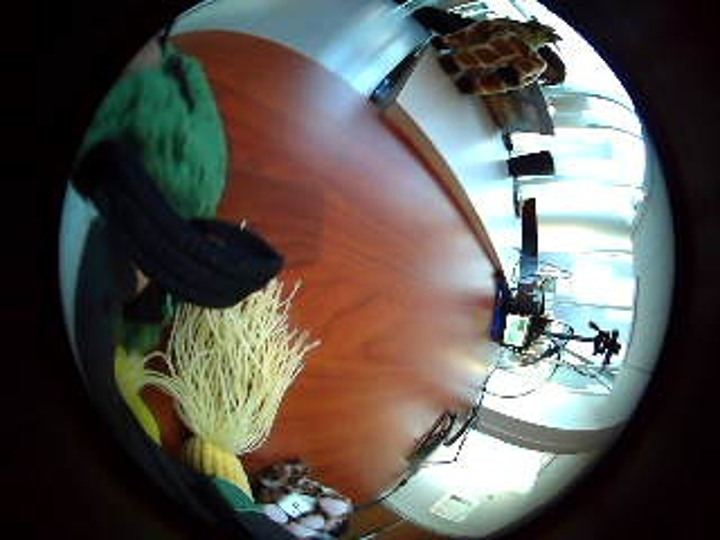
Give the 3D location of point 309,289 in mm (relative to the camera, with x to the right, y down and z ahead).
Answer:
(-29, 15, 83)

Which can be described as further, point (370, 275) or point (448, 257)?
point (448, 257)

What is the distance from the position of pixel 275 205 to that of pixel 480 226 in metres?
0.233

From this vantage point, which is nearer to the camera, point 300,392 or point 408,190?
point 300,392

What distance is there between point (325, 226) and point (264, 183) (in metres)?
0.037

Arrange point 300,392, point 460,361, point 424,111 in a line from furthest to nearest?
point 460,361
point 424,111
point 300,392

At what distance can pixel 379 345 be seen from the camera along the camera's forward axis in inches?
4.50

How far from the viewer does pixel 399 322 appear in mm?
125

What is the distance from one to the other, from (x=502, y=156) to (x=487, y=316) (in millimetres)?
431

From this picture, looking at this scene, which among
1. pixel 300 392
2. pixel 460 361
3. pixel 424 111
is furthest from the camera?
pixel 460 361

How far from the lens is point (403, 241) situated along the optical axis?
0.123 m

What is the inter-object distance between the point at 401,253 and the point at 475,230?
156 millimetres

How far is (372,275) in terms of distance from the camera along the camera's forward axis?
0.107 meters

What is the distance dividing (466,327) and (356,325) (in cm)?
19.8

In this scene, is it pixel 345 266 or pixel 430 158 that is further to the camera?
pixel 430 158

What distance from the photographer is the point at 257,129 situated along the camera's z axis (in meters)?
0.061

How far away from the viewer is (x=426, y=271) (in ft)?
0.464

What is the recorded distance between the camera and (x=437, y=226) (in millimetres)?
149

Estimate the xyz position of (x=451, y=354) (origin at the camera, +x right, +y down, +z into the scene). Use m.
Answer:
(0.114, 0.125, 0.192)

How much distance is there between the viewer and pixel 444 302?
6.49 inches

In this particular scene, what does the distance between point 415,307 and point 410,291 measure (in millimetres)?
16

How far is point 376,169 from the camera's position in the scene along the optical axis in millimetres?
105

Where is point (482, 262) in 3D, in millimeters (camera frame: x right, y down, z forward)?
(183, 3, 232)
